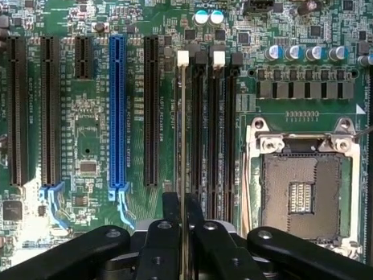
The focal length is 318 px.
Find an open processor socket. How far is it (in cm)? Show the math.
Position in the image: (302, 191)
Endpoints: (243, 188), (359, 188)
Apparent span = 359 − 243 = 116 px
True span ≈ 7.6 cm
Depth = focal length × true span ÷ apparent span = 318 × 7.6 ÷ 116 = 20.8 cm
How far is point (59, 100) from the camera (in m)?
0.20
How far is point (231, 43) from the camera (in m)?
0.20
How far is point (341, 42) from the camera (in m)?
0.20
